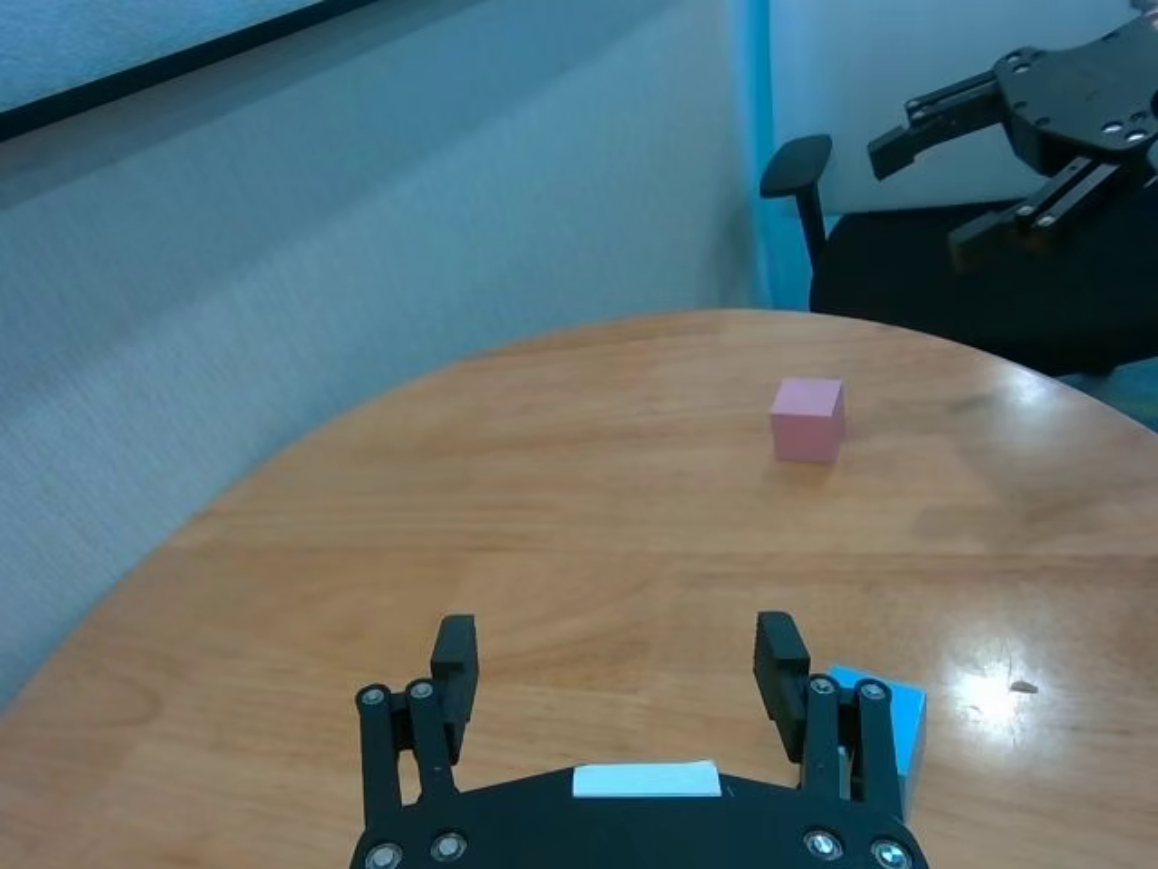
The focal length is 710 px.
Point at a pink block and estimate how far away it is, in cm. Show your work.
Location: (809, 406)
Edge pixels: (807, 379), (807, 460)
Apparent size = 460 − 379 = 81 px
True size ≈ 4.1 cm
Distance = focal length × true size ÷ apparent size = 710 × 4.1 ÷ 81 = 35.9 cm
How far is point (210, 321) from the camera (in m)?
0.481
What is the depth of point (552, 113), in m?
0.762
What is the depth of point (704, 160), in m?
1.092
